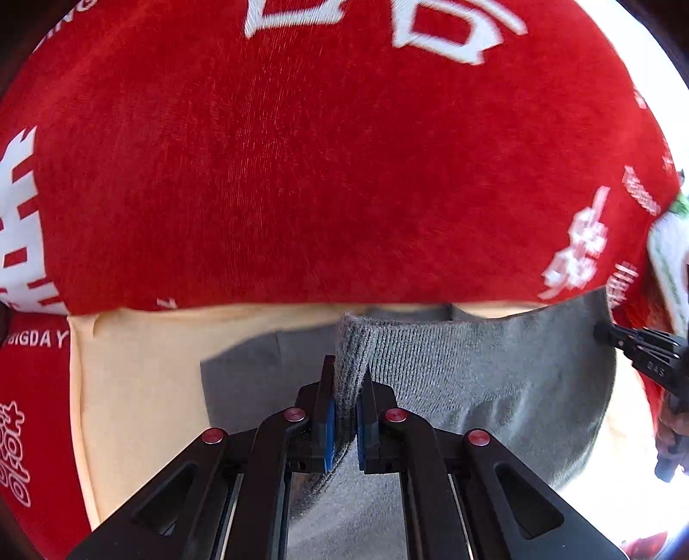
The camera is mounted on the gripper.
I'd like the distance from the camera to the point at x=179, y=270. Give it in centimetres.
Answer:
23.2 centimetres from the camera.
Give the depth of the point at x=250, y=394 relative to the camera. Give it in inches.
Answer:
Roughly 9.8 inches.
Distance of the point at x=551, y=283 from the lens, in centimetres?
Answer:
It's roughly 34.8 centimetres from the lens.
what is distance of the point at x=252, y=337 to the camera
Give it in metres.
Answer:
It's 0.287 metres away.
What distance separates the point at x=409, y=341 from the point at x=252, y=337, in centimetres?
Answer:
About 20.7 centimetres apart.
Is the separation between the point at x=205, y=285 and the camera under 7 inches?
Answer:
No
